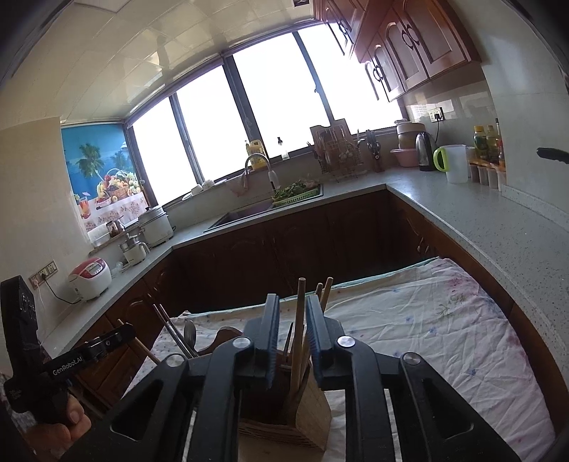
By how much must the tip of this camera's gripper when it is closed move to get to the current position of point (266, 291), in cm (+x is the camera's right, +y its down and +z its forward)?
(-14.7, 28.0, 129.2)

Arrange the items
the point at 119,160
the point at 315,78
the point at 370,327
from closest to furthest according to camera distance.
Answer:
the point at 370,327 → the point at 315,78 → the point at 119,160

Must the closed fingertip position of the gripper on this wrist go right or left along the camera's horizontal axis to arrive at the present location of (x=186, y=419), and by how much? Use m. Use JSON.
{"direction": "left", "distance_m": 0.035}

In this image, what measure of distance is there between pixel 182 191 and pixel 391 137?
1.94m

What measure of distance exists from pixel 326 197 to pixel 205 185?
1.22 m

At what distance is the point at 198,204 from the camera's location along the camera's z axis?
6.025ft

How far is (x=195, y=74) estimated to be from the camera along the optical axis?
4.786 feet

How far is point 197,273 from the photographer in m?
1.44

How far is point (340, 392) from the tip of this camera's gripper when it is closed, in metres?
0.23

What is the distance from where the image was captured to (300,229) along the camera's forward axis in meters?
1.20

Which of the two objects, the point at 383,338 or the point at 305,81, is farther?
the point at 305,81

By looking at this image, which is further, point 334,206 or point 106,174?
point 106,174

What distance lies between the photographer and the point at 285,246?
49.63 inches

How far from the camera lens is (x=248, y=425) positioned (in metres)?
0.16

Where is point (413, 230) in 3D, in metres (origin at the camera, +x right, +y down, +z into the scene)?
(0.499, -0.053, 0.776)

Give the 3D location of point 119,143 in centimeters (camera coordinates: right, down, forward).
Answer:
(-179.2, -106.0, 161.1)

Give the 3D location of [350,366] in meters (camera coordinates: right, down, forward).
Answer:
(0.022, 0.044, 0.068)

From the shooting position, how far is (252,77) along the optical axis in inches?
58.67

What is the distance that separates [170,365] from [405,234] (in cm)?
102.1

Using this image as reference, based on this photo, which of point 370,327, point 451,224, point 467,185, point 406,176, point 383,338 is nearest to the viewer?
point 383,338

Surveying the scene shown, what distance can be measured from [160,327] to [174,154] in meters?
1.63

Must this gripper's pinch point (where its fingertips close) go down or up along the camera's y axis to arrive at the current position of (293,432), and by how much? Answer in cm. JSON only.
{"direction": "down", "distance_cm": 12.8}

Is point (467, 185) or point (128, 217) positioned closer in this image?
point (467, 185)

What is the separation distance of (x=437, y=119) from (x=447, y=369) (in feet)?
4.76

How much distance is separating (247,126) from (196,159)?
23.52 inches

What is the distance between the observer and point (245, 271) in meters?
1.37

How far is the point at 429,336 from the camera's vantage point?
27.7cm
